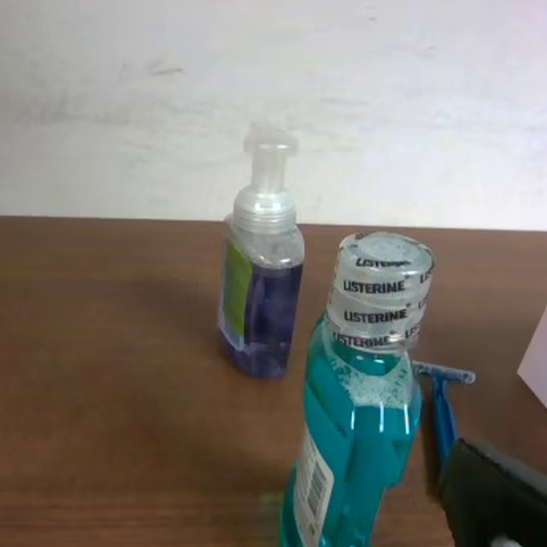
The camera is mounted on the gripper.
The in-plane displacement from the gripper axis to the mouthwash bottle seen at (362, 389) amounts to 5 cm right and 4 cm down.
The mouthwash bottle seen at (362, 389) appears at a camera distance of 17 cm.
